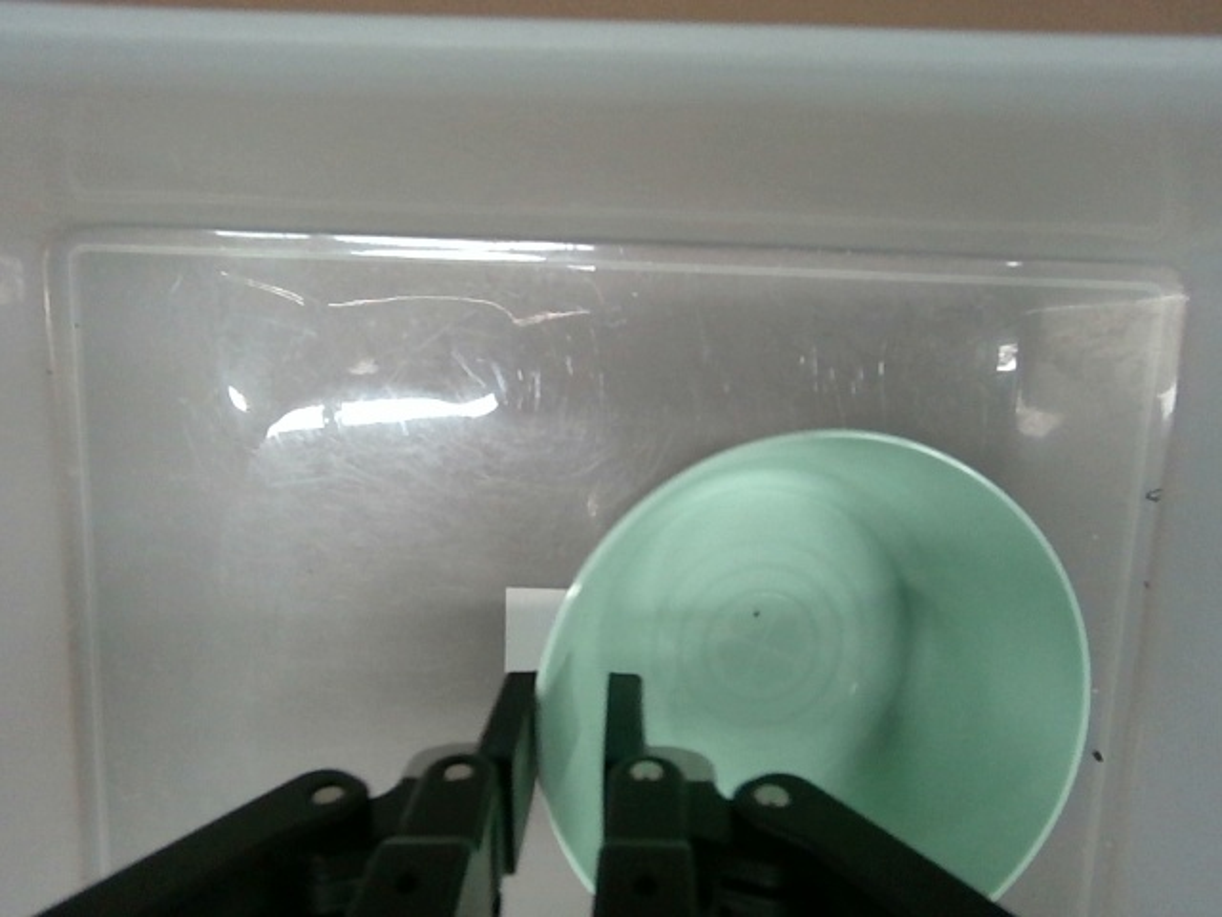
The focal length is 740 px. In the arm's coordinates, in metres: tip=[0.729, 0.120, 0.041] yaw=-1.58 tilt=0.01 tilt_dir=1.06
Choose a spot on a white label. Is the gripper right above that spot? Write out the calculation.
White label: pixel (531, 616)
Going straight down, the gripper lands at: (570, 746)
Gap right in the picture ~ -0.013 m
Gap up in the picture ~ 0.018 m
Picture right, in the arm's axes = (cos(yaw), sin(yaw)) = (cos(-1.58), sin(-1.58)) = (-0.009, -1.000)
Picture up, in the arm's axes = (-sin(yaw), cos(yaw)) = (1.000, -0.009)
Move = gap right * picture right + gap up * picture up = -0.013 * (-0.009, -1.000) + 0.018 * (1.000, -0.009) = (0.018, 0.013) m
Goal = tip + move = (0.729, 0.120) + (0.018, 0.013) = (0.747, 0.133) m
Distance to move = sqrt(0.018**2 + 0.013**2) = 0.022 m
Lined up (within 0.02 m)? 0.022 >= 0.02, so no
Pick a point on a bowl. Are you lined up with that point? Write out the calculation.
Bowl: pixel (841, 652)
Going straight down, the gripper lands at: (570, 746)
Gap right in the picture ~ 0.073 m
Gap up in the picture ~ 0.007 m
Picture right, in the arm's axes = (cos(yaw), sin(yaw)) = (cos(-1.58), sin(-1.58)) = (-0.009, -1.000)
Picture up, in the arm's axes = (-sin(yaw), cos(yaw)) = (1.000, -0.009)
Move = gap right * picture right + gap up * picture up = 0.073 * (-0.009, -1.000) + 0.007 * (1.000, -0.009) = (0.006, -0.073) m
Goal = tip + move = (0.729, 0.120) + (0.006, -0.073) = (0.735, 0.047) m
Distance to move = sqrt(0.006**2 + (-0.073)**2) = 0.073 m
Lined up (within 0.02 m)? 0.073 >= 0.02, so no
